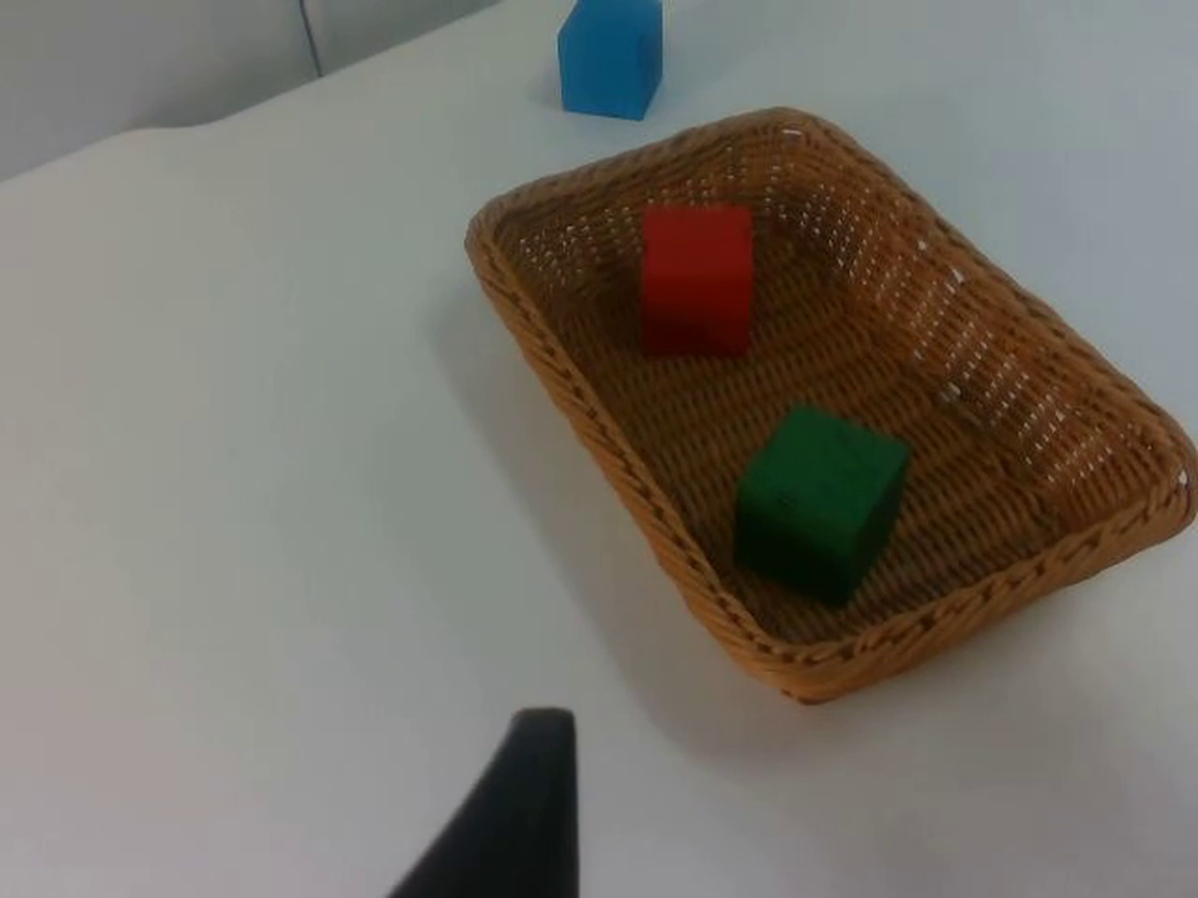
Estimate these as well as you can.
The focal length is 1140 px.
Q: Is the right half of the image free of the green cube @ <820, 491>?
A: no
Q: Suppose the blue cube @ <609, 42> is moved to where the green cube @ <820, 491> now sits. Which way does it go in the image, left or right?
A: right
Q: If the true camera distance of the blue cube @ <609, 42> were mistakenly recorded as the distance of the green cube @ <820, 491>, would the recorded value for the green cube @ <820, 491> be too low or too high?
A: too high
